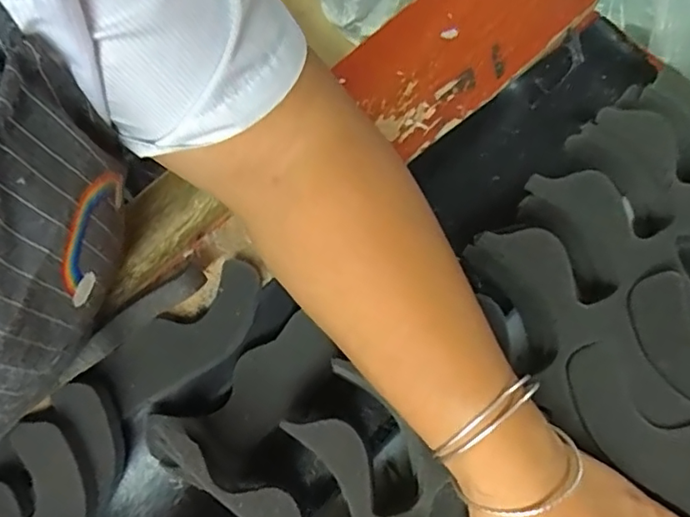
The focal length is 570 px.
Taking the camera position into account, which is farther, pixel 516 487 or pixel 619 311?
pixel 619 311

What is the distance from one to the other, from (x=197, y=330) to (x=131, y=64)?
20.8cm

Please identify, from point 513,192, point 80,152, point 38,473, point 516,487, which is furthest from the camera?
point 513,192

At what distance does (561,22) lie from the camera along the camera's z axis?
1.534 ft

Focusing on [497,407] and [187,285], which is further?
[187,285]

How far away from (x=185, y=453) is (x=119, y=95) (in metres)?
0.194

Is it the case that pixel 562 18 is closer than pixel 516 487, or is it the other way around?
pixel 516 487

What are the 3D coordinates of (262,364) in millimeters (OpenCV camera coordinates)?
(-57, 74, 395)

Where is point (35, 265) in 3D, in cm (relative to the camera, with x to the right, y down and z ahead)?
(-12.1, 0.3, 22.3)

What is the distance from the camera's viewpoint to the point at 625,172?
0.399 m

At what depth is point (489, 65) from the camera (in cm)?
48.2

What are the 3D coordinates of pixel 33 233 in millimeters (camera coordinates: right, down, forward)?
(-120, -9, 219)

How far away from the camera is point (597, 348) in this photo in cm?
33.8

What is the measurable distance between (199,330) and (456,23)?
1.090ft

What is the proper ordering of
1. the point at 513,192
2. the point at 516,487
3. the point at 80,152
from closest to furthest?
the point at 80,152
the point at 516,487
the point at 513,192

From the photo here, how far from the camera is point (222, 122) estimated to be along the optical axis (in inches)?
9.86

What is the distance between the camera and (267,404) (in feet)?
1.284

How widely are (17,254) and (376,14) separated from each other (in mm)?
1434

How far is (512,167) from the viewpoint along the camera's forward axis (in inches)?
18.53

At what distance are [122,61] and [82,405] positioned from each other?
0.746 ft

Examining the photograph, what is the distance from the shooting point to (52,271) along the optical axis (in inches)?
9.17

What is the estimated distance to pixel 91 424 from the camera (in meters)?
0.354

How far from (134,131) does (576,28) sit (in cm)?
41.0
